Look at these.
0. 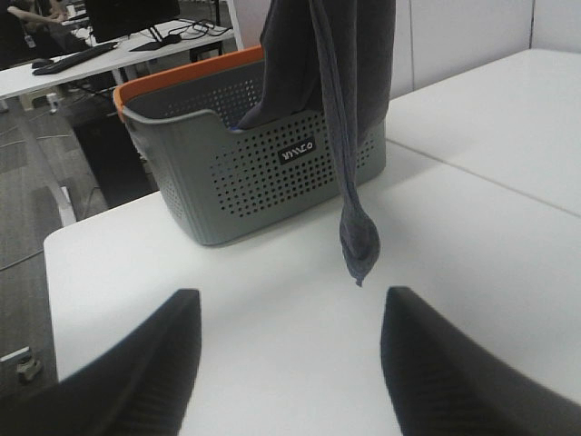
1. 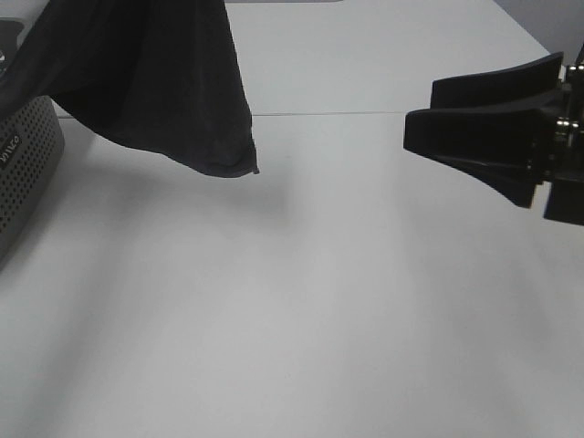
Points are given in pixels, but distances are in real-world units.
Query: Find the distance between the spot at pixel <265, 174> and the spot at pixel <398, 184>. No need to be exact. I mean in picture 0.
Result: 21 centimetres
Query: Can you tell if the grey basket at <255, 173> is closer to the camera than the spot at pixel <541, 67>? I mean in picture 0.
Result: Yes
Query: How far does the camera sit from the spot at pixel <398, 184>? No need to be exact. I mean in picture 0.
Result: 68 centimetres
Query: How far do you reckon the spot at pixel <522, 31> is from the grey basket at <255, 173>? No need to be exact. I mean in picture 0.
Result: 91 centimetres
